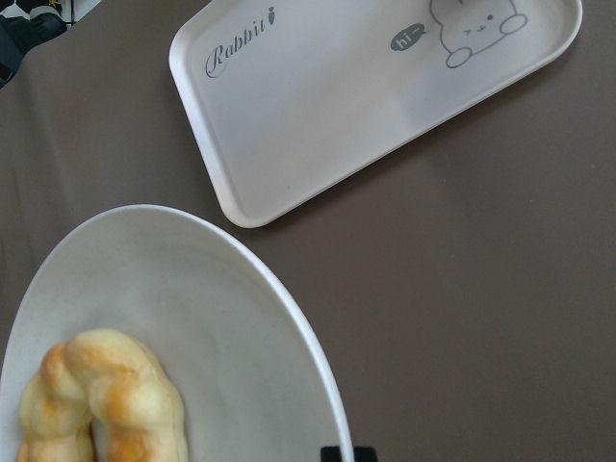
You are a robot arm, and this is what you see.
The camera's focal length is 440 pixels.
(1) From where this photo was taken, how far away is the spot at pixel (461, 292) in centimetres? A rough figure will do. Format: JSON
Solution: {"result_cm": 31}
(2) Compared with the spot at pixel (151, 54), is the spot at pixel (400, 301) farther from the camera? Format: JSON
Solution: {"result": false}
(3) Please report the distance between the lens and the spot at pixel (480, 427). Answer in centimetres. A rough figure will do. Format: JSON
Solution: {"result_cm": 30}
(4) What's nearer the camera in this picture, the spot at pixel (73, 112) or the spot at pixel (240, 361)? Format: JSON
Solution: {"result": "spot at pixel (240, 361)"}
